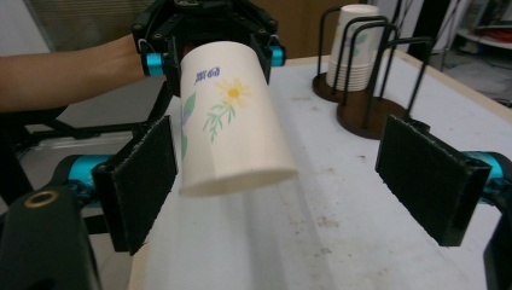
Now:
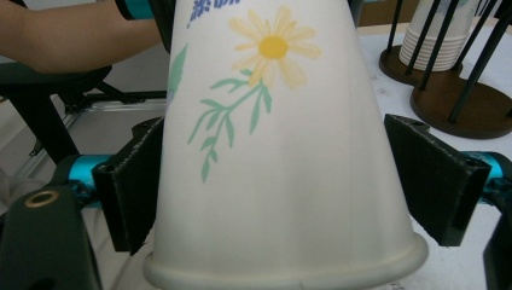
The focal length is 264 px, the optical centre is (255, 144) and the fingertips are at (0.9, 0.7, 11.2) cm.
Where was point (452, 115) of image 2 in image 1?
[364, 123]
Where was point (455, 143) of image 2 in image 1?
[368, 144]
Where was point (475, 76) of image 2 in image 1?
[381, 94]
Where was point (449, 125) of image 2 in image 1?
[363, 130]
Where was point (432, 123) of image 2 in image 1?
[351, 130]
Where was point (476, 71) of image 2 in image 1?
[382, 90]
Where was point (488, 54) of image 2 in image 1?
[387, 77]
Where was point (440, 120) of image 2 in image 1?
[356, 127]
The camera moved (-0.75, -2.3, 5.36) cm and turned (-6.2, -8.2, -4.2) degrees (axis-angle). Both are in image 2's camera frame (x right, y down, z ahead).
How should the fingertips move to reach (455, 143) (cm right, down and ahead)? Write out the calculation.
Match in image 1: (368, 144)
Lens distortion: small, but the shift is too small to rely on once the turn is undone
Depth ≈ 27.5 cm
Right of the camera ≈ 21.1 cm
Down from the camera ≈ -0.2 cm
Offset = (right, down, depth) - fingertips = (21.1, -0.2, 27.5) - (0.9, 0.7, 11.2) = (20.2, -0.9, 16.3) cm
Is that point where the fingertips would close? no
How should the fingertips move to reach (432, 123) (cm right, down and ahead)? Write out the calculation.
Match in image 1: (351, 130)
Lens distortion: small, but the shift is too small to rely on once the turn is undone
Depth ≈ 29.2 cm
Right of the camera ≈ 19.9 cm
Down from the camera ≈ -2.3 cm
Offset = (right, down, depth) - fingertips = (19.9, -2.3, 29.2) - (0.9, 0.7, 11.2) = (19.0, -3.0, 18.0) cm
Is that point where the fingertips would close? no
